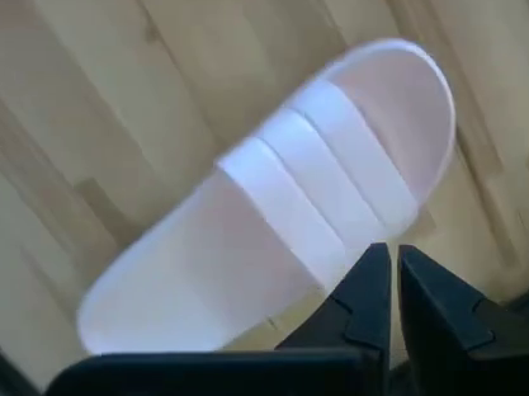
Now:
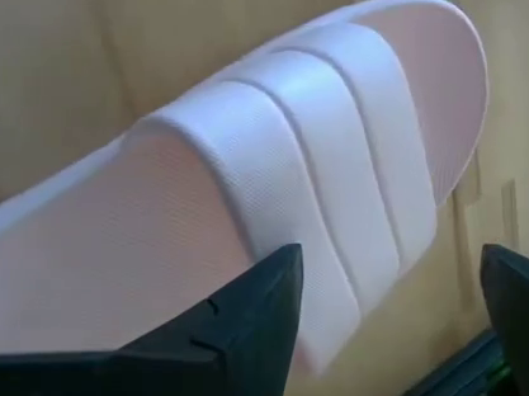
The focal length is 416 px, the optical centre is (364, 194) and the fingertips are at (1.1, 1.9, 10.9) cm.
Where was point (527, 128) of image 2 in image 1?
out of view
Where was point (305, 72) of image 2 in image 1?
[288, 128]
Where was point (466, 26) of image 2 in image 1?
[423, 61]
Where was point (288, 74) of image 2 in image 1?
[279, 130]
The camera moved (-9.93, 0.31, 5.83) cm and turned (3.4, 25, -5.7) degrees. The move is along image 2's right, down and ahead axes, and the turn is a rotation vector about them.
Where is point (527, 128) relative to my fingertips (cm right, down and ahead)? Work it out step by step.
In image 1: out of view, so can't triangulate
Estimated depth ≈ 24.5 cm
Right of the camera = (x − centre x) × depth ÷ focal length = (527 − 364) × 24.5 ÷ 416 = 9.6 cm
Down from the camera = (y − centre y) × depth ÷ focal length = (128 − 194) × 24.5 ÷ 416 = -3.9 cm
Offset = (right, down, depth) − fingertips = (9.6, -3.9, 24.5) − (1.1, 1.9, 10.9) = (8.5, -5.8, 13.6) cm
Between the fingers? no
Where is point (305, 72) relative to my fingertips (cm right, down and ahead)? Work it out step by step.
In image 1: (288, 128)
Lens distortion: small
Without the rotation = (288, 128) rotated by (-3.4, -25, 5.7) degrees = (79, 124)
Parallax in x = 79 − 305 = -226 px
Pixels from centre = 79 − 364 = -285 px
Depth = (focal length × move right − pixels from centre × move ahead) ÷ parallax = (416 × (-9.93) − (-285) × 5.83) ÷ (-226) = (-4130.88 − (-1661.55)) ÷ (-226) = -2469.33 ÷ (-226) = 10.9 cm
Right of the camera = (x − centre x) × depth ÷ focal length = (305 − 364) × 10.9 ÷ 416 = -1.5 cm
Down from the camera = (y − centre y) × depth ÷ focal length = (72 − 194) × 10.9 ÷ 416 = -3.2 cm
Offset = (right, down, depth) − fingertips = (-1.5, -3.2, 10.9) − (1.1, 1.9, 10.9) = (-2.6, -5.1, 0.0) cm
Between the fingers? no
